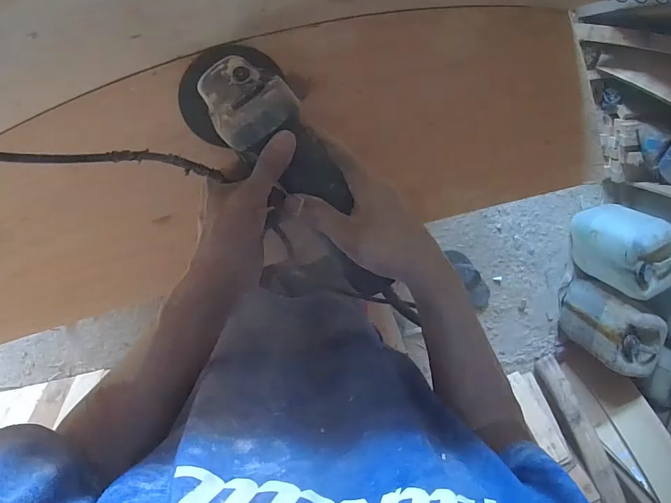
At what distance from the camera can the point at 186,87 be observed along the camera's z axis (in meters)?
0.421

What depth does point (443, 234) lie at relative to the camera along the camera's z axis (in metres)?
1.478

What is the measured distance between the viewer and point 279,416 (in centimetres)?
29.1

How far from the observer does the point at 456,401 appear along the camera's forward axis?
0.373 m

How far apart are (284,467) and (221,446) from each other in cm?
4.1

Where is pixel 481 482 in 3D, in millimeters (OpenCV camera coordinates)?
(115, 155, 272)

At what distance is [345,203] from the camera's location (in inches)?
14.77

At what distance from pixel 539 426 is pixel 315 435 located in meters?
1.541

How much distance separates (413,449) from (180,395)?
0.647 ft

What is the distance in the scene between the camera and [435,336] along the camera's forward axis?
37.5cm

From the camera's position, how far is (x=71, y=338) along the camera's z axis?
1.261 metres

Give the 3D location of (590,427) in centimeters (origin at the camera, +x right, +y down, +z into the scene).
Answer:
(106.0, 61.2, 142.3)

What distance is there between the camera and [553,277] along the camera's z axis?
159.3 cm

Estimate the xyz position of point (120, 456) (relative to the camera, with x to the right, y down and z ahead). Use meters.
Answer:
(-0.171, 0.169, 0.298)

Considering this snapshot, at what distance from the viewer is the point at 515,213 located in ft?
4.983
